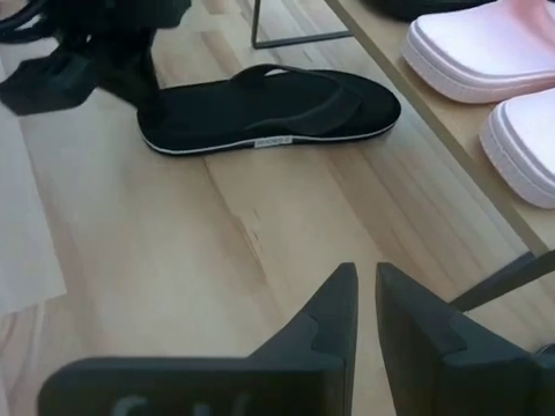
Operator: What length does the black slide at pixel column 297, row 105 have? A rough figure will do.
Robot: 285 millimeters or so.
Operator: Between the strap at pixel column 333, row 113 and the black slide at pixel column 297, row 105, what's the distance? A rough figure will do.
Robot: roughly 41 millimeters
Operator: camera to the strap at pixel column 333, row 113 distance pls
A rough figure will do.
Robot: I'd say 417 millimeters.
